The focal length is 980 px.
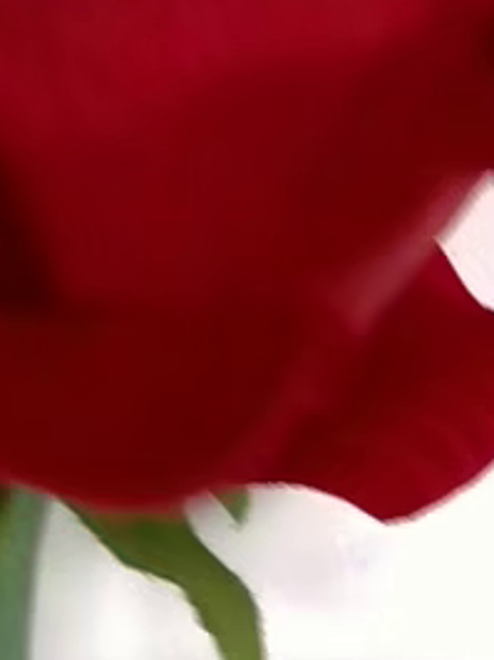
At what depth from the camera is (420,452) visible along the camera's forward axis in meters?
0.08

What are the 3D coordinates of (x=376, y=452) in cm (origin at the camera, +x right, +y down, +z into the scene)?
(1.0, 0.9, 7.8)

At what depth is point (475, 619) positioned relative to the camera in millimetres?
135

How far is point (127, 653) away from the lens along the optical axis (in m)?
0.13

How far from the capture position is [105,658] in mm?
132

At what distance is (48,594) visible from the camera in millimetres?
128

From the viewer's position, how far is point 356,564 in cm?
13.1

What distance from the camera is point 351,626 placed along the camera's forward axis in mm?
134

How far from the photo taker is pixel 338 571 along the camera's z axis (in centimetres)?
13.1

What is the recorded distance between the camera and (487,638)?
13.7cm
